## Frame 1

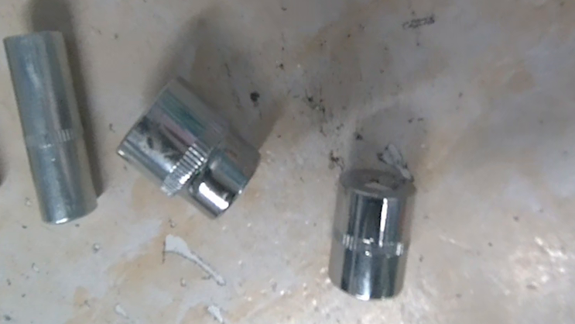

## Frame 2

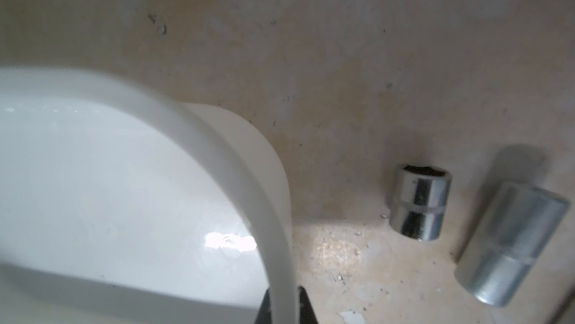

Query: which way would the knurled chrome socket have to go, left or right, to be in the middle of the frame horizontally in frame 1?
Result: right
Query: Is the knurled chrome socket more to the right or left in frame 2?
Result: right
